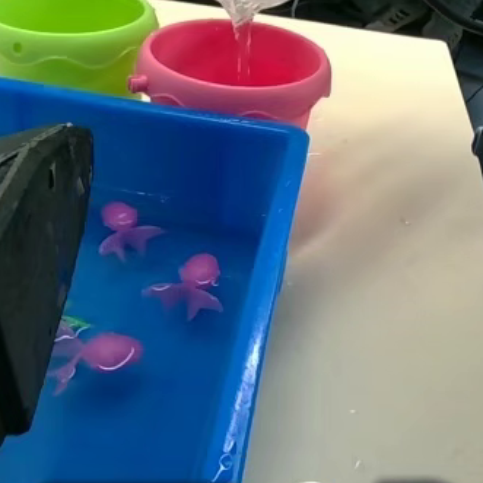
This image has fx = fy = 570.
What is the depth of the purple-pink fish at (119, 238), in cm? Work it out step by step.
Physical span ≈ 2.6 cm
Edges: (109, 253), (136, 215)
Span in pixels = √((136 - 109)² + (253 - 215)²) = 47 px
Distance from the camera = focal length × physical span / span in pixels = 570 × 2.6 / 47 = 31.5 cm
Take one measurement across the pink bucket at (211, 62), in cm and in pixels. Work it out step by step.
Physical span ≈ 11.0 cm
Edges: (141, 51), (331, 83)
Span in pixels = √((331 - 141)² + (83 - 51)²) = 193 px
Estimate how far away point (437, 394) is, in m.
0.258
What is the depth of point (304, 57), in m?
0.358
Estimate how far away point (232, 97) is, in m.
0.295
